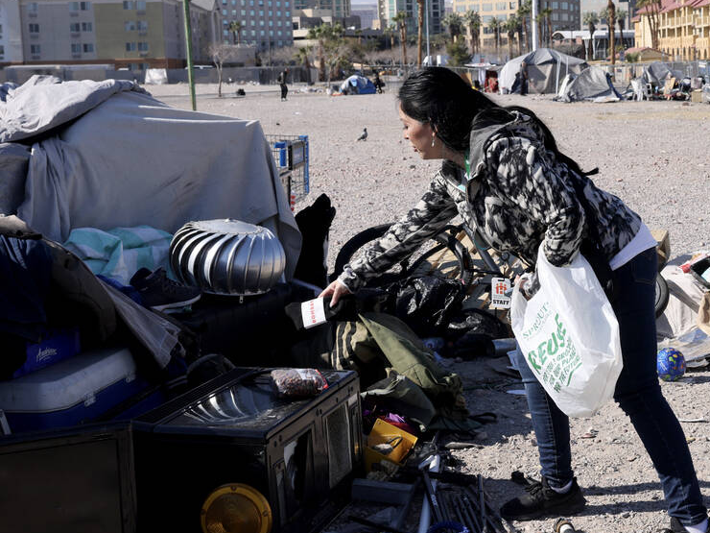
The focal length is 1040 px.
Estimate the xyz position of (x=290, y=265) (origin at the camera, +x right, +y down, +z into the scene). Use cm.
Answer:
(-42, -1, 680)

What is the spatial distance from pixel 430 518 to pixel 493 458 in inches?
31.0

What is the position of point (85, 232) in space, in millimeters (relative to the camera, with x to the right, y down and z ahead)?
(-1536, -192, 6040)

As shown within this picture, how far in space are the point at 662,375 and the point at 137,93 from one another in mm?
3945

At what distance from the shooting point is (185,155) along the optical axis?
22.7ft

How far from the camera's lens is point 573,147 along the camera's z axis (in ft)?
68.0

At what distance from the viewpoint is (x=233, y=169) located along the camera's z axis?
280 inches

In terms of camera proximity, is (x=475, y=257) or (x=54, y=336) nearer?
(x=54, y=336)

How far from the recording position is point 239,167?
7.14 m

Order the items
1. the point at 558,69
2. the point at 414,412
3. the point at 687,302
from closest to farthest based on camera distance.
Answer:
1. the point at 414,412
2. the point at 687,302
3. the point at 558,69

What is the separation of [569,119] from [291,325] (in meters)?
25.4

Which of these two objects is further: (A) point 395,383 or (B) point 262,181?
(B) point 262,181

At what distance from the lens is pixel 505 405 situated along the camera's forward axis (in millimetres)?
5571

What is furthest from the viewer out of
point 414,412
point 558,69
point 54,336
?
point 558,69

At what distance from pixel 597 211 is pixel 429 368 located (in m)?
1.94

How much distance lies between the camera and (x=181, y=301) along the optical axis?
18.0ft

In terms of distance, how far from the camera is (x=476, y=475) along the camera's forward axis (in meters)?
4.56

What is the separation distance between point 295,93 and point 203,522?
57934 millimetres

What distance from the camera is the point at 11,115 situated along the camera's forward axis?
6544 mm

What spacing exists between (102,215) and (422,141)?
11.3ft

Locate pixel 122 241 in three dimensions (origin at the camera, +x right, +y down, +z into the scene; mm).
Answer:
(-1343, -144, 6101)

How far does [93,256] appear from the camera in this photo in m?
5.83

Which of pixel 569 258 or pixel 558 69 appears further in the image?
pixel 558 69
